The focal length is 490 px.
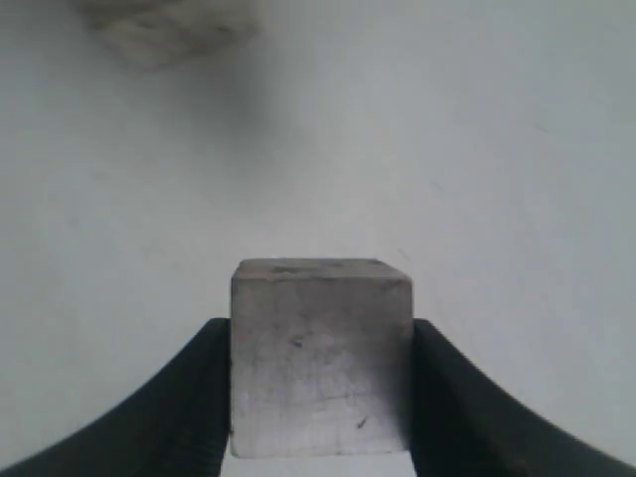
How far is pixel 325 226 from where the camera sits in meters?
0.200

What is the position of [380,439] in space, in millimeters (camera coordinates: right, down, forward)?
(14, 47, 106)

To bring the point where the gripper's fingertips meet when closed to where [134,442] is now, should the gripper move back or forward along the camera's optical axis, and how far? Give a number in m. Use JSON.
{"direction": "back", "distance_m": 0.052}

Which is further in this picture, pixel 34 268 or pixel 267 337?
pixel 34 268

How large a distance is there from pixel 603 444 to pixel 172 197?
0.695ft

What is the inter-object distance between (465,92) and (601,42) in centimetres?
6.3

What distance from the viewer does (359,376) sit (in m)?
0.106

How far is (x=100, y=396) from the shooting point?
0.642ft

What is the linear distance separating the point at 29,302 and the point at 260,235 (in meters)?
0.093

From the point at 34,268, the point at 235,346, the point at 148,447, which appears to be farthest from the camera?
the point at 34,268

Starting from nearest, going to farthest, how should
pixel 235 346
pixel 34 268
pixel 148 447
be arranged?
pixel 148 447 < pixel 235 346 < pixel 34 268

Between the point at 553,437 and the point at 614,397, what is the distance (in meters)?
0.177

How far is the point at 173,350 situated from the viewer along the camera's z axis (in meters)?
0.197

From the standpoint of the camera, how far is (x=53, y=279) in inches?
7.57

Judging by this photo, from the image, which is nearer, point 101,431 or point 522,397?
point 101,431

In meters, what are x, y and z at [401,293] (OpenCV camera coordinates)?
(0.019, 0.016, 0.108)

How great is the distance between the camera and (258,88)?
0.196 m

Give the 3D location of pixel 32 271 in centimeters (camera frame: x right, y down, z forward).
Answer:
(-11.0, 2.0, 19.2)

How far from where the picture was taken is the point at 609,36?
20.9 centimetres

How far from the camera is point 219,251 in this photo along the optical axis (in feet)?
0.646

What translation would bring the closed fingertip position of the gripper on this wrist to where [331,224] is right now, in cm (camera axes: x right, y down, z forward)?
(0.7, -3.0, 8.0)

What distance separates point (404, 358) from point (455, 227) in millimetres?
109

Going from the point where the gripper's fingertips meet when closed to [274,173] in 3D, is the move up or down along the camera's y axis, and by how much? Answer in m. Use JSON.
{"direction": "up", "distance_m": 0.051}

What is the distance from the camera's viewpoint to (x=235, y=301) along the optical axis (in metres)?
0.106

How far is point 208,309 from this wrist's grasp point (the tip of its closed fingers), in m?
0.089

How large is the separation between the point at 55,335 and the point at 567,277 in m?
0.211

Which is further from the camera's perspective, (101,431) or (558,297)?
(558,297)
